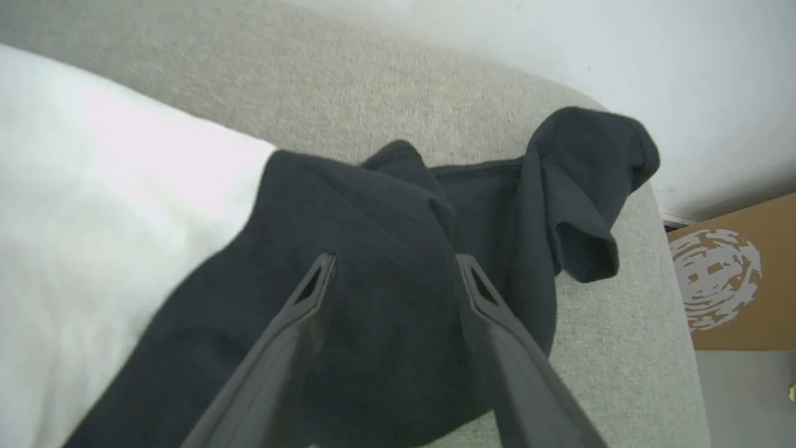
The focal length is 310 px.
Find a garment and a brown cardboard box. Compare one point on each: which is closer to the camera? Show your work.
Garment: pixel (523, 212), depth ≈ 17.1 cm
Brown cardboard box: pixel (734, 252), depth ≈ 51.5 cm
Comparison: 17.1 < 51.5
Answer: garment
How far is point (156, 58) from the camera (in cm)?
16.4
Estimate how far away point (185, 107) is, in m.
0.157
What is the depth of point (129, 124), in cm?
14.4
